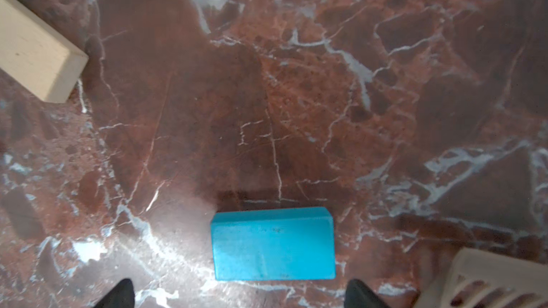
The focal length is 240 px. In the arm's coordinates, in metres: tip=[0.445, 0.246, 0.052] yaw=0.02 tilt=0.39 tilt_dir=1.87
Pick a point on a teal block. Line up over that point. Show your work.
Teal block: pixel (272, 244)
Going straight down, the gripper lands at: (246, 252)
Offset right in the image ≈ 0.013 m
Offset up in the image ≈ 0.005 m
Image right, in the arm's axes = (cos(yaw), sin(yaw)) = (cos(0.02), sin(0.02)) = (1.000, 0.020)
Image up, in the arm's axes = (-sin(yaw), cos(yaw)) = (-0.020, 1.000)
Move = offset right × image right + offset up × image up = 0.013 × (1.000, 0.020) + 0.005 × (-0.020, 1.000) = (0.013, 0.005) m
Target = tip + move = (0.445, 0.246) + (0.013, 0.005) = (0.458, 0.251) m
Length of the move = √(0.013² + 0.005²) = 0.014 m
Lined up before moving (within 0.02 m)? 0.014 < 0.02, so yes
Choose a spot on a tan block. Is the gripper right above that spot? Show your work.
Tan block: pixel (17, 41)
Going straight down, the gripper lands at: (246, 252)
Offset right in the image ≈ -0.116 m
Offset up in the image ≈ 0.098 m
Image right, in the arm's axes = (cos(yaw), sin(yaw)) = (cos(0.02), sin(0.02)) = (1.000, 0.020)
Image up, in the arm's axes = (-sin(yaw), cos(yaw)) = (-0.020, 1.000)
Move = offset right × image right + offset up × image up = -0.116 × (1.000, 0.020) + 0.098 × (-0.020, 1.000) = (-0.118, 0.096) m
Target = tip + move = (0.445, 0.246) + (-0.118, 0.096) = (0.327, 0.342) m
Length of the move = √((-0.118)² + 0.096²) = 0.152 m
Lined up (within 0.02 m)? 0.152 ≥ 0.02, so no
